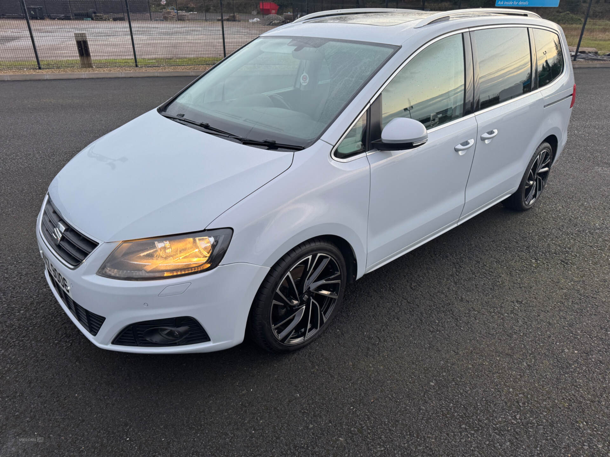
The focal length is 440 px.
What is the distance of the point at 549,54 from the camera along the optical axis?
13.4 feet

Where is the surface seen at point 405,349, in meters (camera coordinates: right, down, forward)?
(0.63, 0.75, 2.74)

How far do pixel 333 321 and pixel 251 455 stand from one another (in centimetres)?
111

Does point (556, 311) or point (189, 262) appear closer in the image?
point (189, 262)

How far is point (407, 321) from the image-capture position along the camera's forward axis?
118 inches

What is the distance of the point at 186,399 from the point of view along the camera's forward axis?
7.79 feet

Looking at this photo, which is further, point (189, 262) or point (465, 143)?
point (465, 143)

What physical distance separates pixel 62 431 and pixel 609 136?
830cm

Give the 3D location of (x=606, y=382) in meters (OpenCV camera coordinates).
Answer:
(1.73, 0.88, 2.52)

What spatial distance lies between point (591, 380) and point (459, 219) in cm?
144

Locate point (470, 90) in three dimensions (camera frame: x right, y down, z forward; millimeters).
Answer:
(1202, -1004, 3197)

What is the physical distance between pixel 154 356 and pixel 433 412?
1.63 metres

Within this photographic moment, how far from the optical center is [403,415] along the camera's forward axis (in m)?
2.29

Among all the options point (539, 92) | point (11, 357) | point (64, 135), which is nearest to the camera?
point (11, 357)

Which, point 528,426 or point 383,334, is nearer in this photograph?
point 528,426

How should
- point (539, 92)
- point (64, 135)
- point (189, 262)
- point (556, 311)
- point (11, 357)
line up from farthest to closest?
point (64, 135) → point (539, 92) → point (556, 311) → point (11, 357) → point (189, 262)

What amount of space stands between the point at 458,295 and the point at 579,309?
831 millimetres

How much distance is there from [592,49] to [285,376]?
19.3 m

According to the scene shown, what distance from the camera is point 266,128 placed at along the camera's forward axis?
2742 mm

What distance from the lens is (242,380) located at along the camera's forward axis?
2.50m

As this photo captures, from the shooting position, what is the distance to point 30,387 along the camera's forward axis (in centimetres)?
239

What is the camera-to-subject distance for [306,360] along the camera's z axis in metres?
2.67

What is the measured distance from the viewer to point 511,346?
2787 mm
